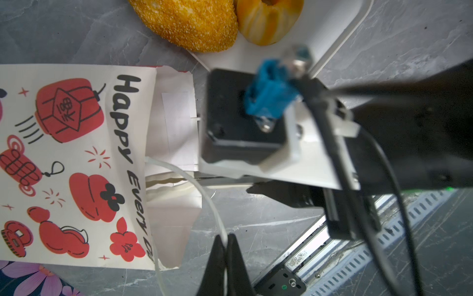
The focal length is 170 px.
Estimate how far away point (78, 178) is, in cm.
17.7
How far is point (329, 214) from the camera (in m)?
0.097
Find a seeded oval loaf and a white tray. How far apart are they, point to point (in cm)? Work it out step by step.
Seeded oval loaf: pixel (197, 24), depth ≈ 19.6 cm
White tray: pixel (329, 20), depth ≈ 23.5 cm
Gap in the image plane ≈ 18.4 cm
Depth gap = 23.5 - 19.6 = 3.9 cm
Straight-line distance = sqrt(gap in the image plane^2 + depth gap^2) = sqrt(18.4^2 + 3.9^2) = 18.8 cm
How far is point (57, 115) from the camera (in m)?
0.166
